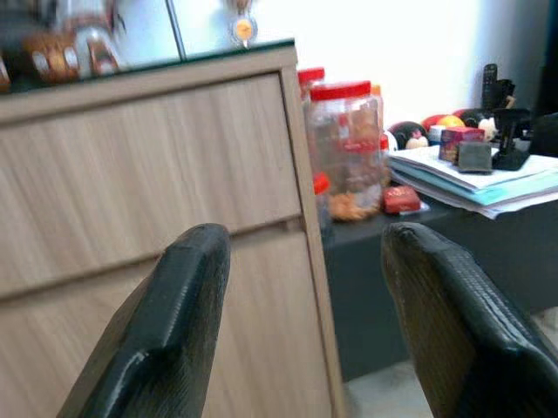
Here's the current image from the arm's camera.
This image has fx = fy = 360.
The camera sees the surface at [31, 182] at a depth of 0.32 m.
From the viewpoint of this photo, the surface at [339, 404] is 0.53 m away.
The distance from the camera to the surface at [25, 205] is 0.32 m.
